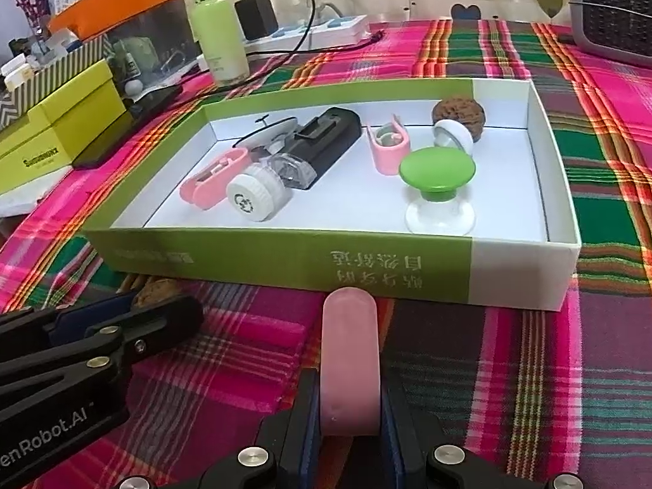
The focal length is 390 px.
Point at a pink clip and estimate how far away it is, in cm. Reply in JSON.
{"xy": [391, 142], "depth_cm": 21.3}
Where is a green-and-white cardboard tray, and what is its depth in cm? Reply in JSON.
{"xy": [339, 234], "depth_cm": 13.4}
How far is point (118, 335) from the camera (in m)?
0.111
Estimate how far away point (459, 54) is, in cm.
34.0
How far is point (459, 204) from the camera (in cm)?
17.5
